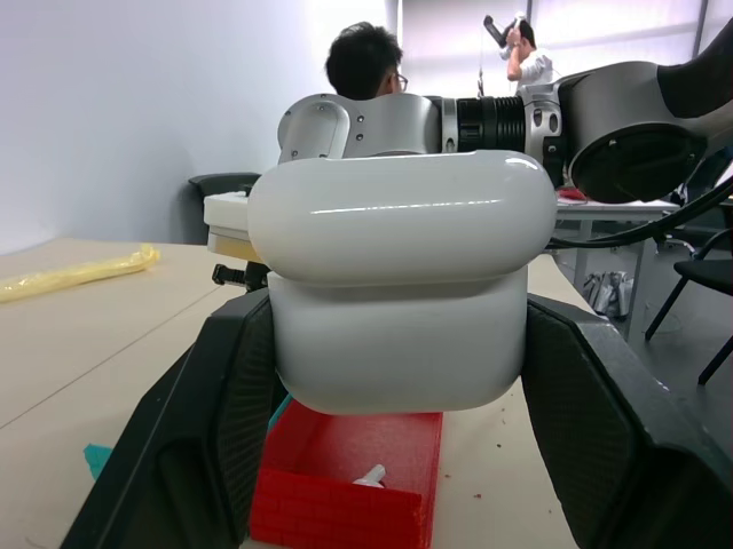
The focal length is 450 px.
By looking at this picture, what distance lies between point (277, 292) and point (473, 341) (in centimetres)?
3.7

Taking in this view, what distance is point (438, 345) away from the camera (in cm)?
8.3

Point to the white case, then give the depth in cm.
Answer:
(401,286), 8.1 cm

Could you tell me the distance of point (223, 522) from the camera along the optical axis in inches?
2.62

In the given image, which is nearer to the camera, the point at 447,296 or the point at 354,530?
the point at 447,296

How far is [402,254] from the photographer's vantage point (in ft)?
0.24

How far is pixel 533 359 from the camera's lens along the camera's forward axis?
0.09 m

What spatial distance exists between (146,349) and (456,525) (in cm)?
30.9

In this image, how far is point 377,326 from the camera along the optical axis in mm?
82

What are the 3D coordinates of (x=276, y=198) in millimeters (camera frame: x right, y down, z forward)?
(-15, -13, 77)

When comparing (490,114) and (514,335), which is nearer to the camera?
(514,335)

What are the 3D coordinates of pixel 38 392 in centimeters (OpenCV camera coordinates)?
(-24.2, 8.5, 32.8)

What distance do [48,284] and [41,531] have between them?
437 millimetres

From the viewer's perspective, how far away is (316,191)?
0.250 ft

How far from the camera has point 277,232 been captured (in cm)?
7.6

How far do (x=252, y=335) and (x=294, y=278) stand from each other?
1.2 centimetres

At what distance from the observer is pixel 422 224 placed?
0.241 ft

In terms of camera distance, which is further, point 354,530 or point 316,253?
point 354,530
